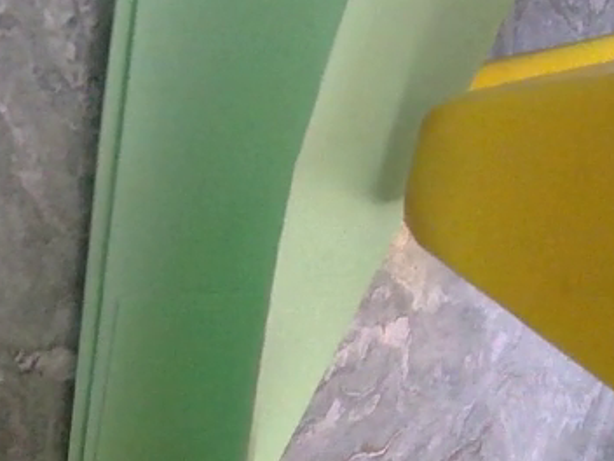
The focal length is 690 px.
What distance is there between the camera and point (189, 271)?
8.0cm

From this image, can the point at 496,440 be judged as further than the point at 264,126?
Yes

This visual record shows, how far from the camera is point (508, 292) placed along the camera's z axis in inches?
2.75

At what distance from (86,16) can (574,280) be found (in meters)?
0.055

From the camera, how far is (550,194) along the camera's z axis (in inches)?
2.61

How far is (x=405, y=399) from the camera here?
16.0 centimetres

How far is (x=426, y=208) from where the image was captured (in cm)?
7.6

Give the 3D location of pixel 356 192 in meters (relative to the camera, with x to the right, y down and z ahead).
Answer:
(0.006, -0.004, 0.084)

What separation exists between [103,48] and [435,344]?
0.397 feet

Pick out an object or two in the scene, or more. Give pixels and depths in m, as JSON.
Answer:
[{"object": "paper", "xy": [208, 231], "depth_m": 0.080}]

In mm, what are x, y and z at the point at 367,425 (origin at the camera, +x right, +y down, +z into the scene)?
(13, 41, 144)

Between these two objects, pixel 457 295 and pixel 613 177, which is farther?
pixel 457 295

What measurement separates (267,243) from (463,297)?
0.367 ft

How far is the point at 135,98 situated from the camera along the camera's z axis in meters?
0.075

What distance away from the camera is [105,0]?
0.074 m

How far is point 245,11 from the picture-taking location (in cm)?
7.6

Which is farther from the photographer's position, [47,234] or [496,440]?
[496,440]

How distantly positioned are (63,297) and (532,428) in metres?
0.243
